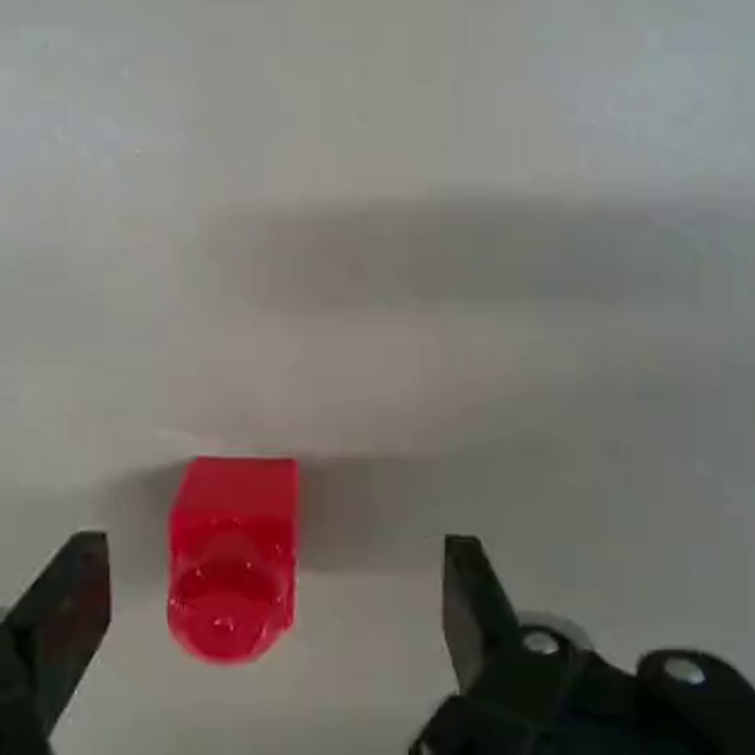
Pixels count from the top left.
Can you estimate how wide the small red plastic block near (234, 513) actually is? No need to be exact.
roughly 29 mm
